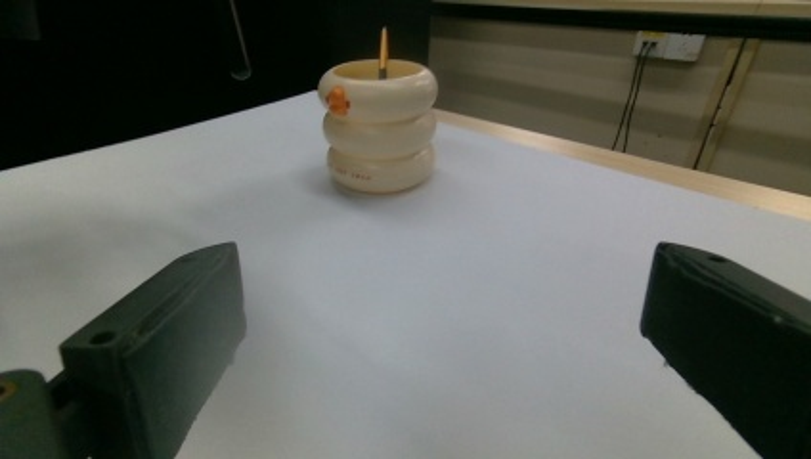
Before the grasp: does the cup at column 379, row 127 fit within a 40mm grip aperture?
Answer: No
